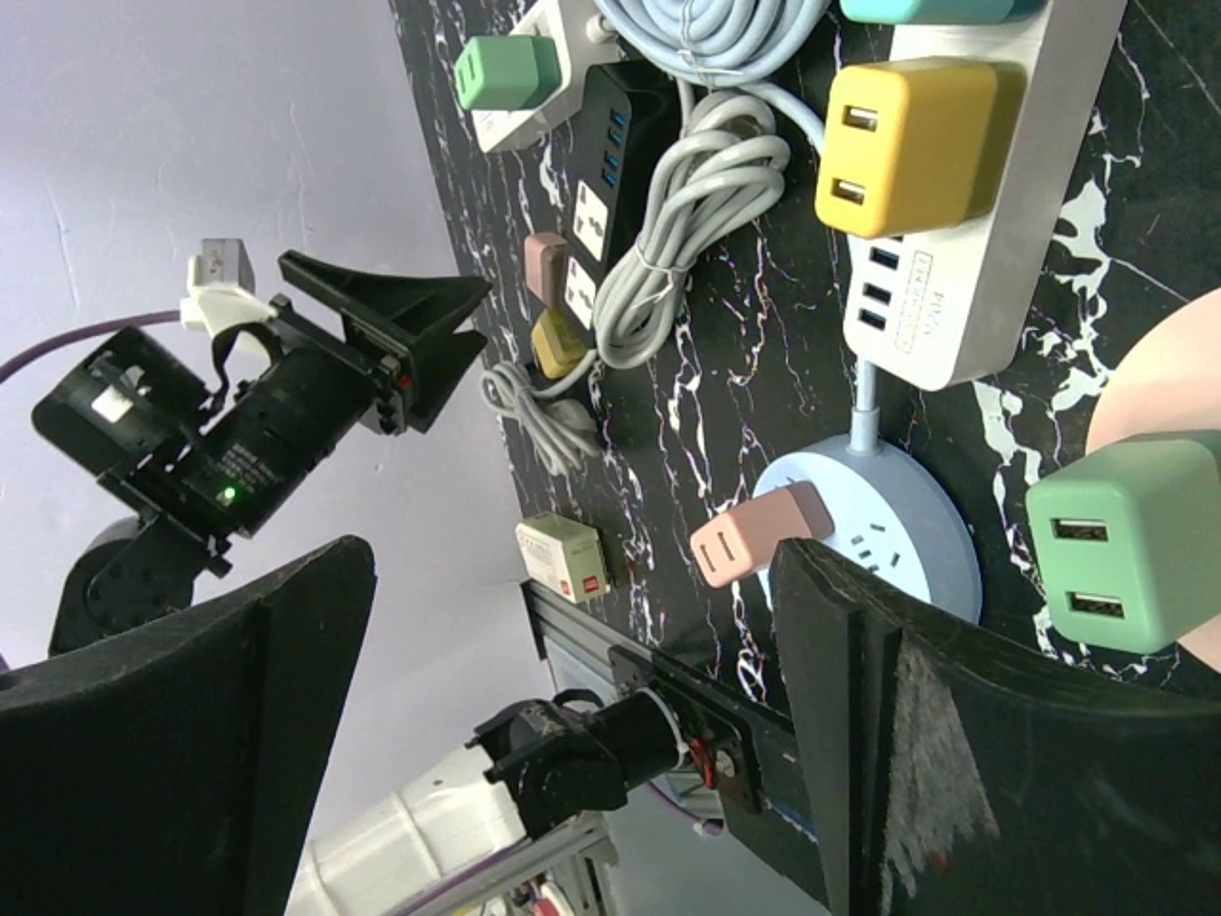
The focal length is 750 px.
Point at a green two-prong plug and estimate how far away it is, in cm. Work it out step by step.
Position in the image: (502, 71)
Endpoints: (455, 72), (559, 72)
Size in pixels = 559 - 455 = 104 px
Physical size: about 5.7 cm
Depth = focal length * physical size / size in pixels = 750 * 5.7 / 104 = 41.1 cm
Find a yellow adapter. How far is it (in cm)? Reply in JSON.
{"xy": [918, 128], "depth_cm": 18.0}
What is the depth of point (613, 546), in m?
0.600
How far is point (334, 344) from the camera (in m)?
0.423
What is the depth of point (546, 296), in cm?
50.9
